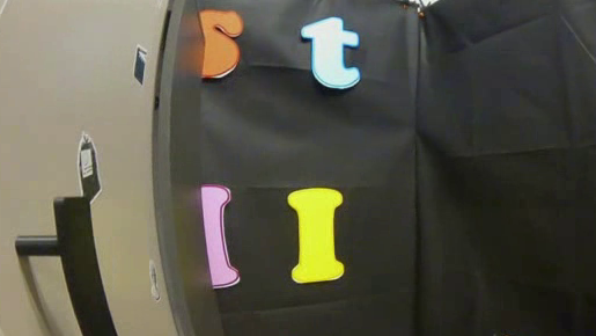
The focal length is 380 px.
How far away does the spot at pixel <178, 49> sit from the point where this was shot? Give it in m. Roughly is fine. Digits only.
0.44
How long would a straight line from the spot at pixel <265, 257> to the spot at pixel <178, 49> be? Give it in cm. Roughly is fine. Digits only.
69
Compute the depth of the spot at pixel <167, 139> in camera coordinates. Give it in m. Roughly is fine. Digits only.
0.41
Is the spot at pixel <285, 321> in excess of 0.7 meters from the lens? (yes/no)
Yes.
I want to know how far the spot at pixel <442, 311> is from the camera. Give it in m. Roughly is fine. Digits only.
0.94
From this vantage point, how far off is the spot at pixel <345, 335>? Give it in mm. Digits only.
994
